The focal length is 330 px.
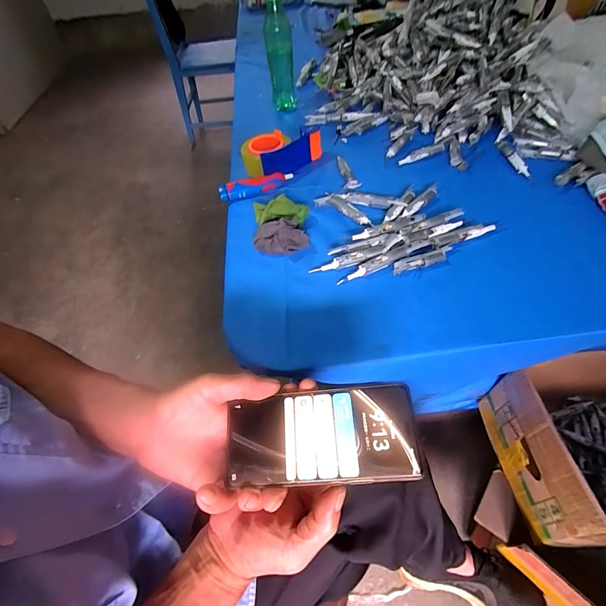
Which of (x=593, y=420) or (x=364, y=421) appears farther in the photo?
(x=593, y=420)

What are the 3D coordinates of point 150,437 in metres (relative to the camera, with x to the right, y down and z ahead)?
(-0.138, 0.121, 0.294)

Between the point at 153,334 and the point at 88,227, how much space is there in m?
0.762

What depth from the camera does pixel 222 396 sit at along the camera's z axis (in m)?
0.294

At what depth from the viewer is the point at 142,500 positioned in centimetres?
31.0

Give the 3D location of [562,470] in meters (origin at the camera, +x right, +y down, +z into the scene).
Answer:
(0.422, 0.273, 0.529)

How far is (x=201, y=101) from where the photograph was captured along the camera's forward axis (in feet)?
7.970

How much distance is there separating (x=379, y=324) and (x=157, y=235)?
1483 millimetres

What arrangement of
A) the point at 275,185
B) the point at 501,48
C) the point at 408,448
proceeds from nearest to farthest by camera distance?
1. the point at 408,448
2. the point at 275,185
3. the point at 501,48

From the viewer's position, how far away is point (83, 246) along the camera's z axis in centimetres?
160.7

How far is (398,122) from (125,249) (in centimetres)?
130.4

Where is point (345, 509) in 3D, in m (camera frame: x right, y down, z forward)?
(0.049, 0.236, 0.373)

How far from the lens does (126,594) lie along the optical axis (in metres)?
0.268

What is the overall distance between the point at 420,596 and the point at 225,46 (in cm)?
251.2

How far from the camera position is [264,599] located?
13.94 inches

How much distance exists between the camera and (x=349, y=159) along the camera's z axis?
70.6 cm

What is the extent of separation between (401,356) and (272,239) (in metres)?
0.270

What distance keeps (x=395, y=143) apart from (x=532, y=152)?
10.53 inches

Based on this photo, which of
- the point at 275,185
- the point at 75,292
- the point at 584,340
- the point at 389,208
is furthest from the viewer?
the point at 75,292

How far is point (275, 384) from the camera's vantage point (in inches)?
11.73

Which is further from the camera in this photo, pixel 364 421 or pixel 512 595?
pixel 512 595

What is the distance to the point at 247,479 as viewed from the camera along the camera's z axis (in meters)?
0.272

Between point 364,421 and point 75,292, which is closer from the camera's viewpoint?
point 364,421
